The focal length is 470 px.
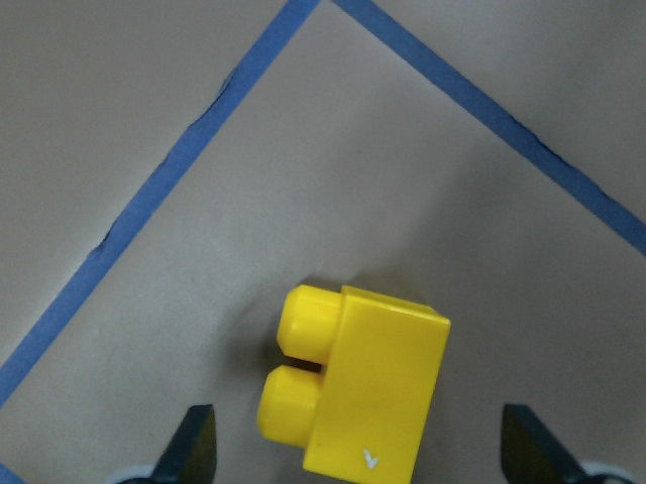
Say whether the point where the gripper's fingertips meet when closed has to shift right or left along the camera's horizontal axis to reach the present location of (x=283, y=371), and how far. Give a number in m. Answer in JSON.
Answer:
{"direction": "left", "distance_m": 0.028}

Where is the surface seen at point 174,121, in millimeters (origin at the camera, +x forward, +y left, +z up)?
(186, 60, 49)

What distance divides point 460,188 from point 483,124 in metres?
0.03

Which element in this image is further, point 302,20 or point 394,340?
point 302,20

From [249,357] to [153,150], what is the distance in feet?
0.30

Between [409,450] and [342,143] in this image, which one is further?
[342,143]

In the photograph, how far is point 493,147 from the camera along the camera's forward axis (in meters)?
0.19

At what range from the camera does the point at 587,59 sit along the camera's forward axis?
188 millimetres

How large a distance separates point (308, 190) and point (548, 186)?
0.10 meters

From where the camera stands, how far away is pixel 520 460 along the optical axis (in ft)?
0.43

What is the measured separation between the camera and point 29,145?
0.607 feet

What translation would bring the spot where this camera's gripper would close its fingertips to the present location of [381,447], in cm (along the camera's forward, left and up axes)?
(0.0, -0.7, -1.2)

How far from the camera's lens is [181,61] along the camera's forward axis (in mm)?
185

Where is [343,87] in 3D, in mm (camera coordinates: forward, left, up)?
(187, -7, 63)

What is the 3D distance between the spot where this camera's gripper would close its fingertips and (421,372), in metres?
0.02

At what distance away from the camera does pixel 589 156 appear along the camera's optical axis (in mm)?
189

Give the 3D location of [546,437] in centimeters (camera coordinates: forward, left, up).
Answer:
(12.2, -5.8, -5.1)

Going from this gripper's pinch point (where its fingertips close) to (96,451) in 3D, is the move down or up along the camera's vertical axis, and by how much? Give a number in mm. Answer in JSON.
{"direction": "down", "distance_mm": 26}

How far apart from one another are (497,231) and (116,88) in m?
0.16

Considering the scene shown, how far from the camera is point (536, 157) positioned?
0.617 feet

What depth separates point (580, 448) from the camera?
0.19 metres

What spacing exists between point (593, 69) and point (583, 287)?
88 mm

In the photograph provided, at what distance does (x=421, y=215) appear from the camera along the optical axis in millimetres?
188

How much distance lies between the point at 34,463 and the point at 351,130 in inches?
7.28
